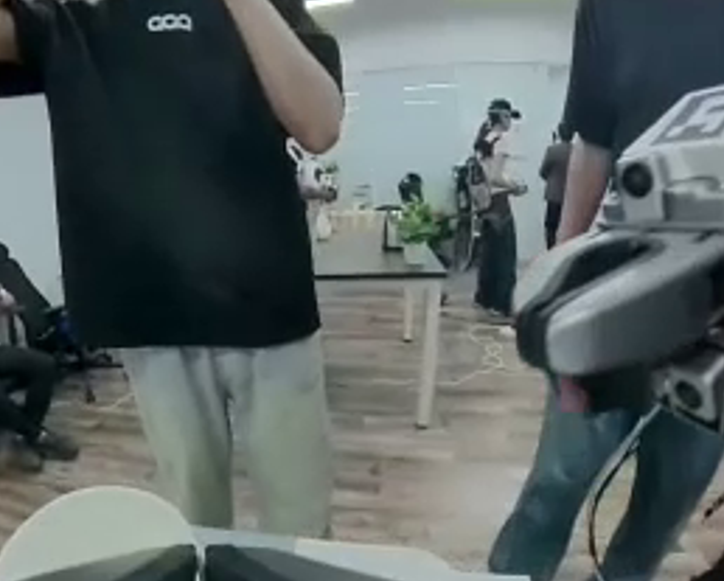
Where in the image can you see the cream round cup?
[85, 534]

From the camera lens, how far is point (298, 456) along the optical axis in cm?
75.4

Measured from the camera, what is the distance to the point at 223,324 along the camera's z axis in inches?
24.51

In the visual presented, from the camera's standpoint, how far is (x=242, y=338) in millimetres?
639

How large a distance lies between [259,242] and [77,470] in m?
1.65

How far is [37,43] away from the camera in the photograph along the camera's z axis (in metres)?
0.47

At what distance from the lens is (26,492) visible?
1.29 meters

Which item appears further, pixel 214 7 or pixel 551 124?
pixel 551 124

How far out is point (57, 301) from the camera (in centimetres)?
261.0

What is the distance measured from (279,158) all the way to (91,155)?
285 mm

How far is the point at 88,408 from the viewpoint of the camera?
2014 mm

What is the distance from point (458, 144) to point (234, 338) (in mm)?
5038

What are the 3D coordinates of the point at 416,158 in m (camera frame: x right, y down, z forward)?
(0.676, -1.526, 5.192)

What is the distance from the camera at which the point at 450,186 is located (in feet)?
17.23

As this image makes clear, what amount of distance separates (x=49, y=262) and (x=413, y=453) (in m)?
2.75

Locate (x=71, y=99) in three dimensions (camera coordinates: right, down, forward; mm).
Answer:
(-403, -307, 512)

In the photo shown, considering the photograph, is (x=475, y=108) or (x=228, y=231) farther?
(x=475, y=108)

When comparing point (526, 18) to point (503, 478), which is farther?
point (526, 18)
